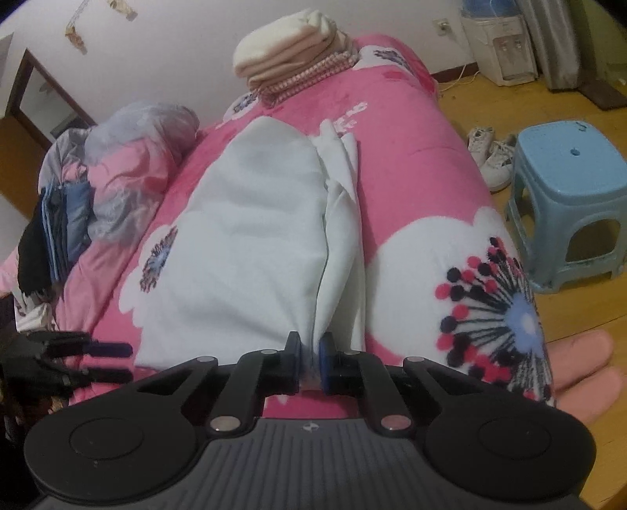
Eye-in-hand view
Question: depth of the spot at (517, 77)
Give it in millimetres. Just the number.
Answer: 890

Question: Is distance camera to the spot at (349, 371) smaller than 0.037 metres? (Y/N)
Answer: N.

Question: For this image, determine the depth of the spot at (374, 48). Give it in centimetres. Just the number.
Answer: 52.1

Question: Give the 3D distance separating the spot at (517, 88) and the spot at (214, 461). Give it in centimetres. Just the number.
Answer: 156.1

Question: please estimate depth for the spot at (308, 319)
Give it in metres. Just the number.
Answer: 0.144

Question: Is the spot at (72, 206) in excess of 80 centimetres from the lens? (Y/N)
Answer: N.

